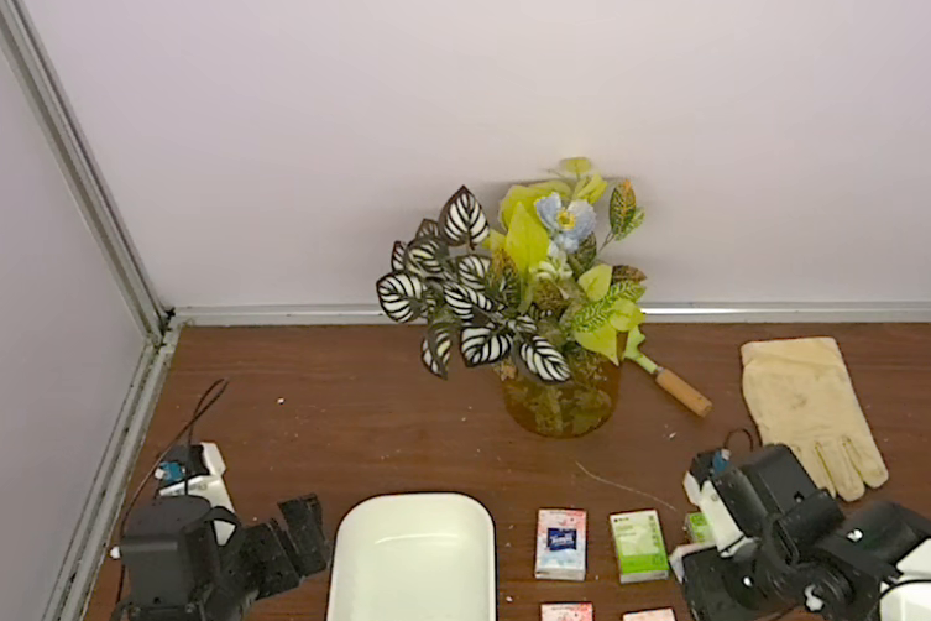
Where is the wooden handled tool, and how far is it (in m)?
(684, 395), 1.128 m
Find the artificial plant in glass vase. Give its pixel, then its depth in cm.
(533, 290), 94.5 cm
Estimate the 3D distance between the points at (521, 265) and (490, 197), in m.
0.119
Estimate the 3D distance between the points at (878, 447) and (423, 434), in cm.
55.3
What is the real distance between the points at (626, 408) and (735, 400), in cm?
13.8
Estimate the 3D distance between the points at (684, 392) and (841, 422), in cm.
19.7
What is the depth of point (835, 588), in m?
0.585
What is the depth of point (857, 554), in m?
0.587
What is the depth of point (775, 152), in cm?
107.8
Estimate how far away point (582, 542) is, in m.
0.985
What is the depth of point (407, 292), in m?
0.930
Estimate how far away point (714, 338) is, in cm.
120.4
